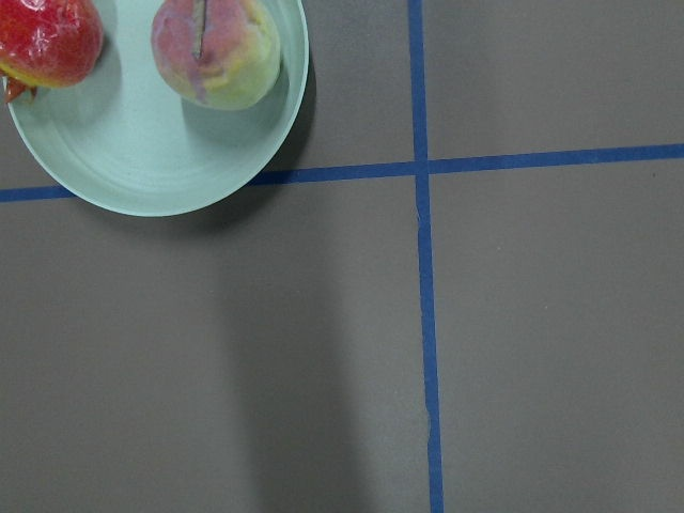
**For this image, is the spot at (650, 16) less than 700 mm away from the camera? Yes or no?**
Yes

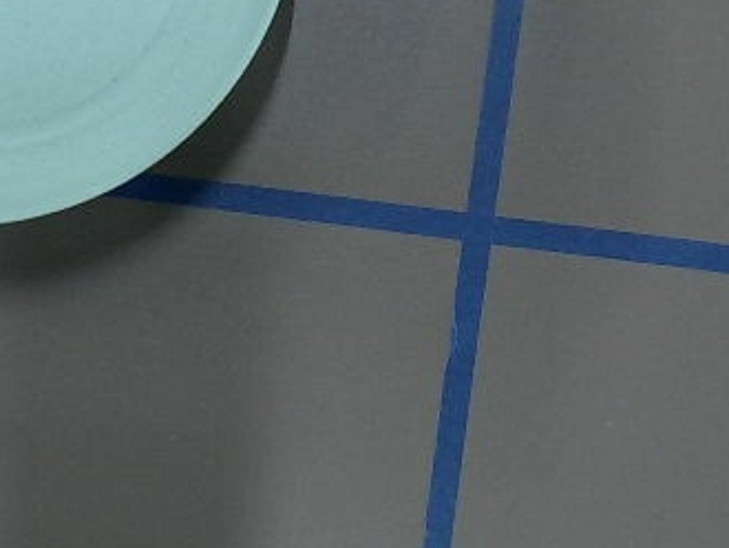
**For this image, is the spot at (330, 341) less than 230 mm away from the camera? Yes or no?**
No

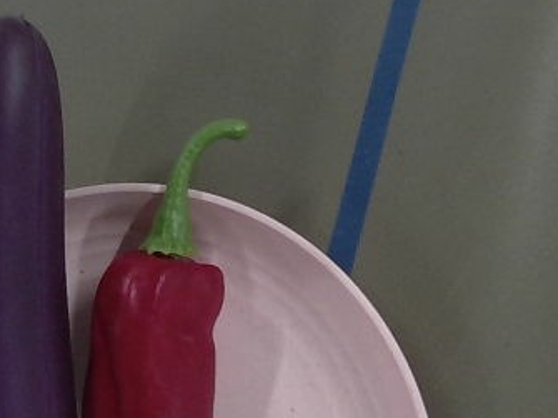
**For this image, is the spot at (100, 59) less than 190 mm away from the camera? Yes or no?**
No

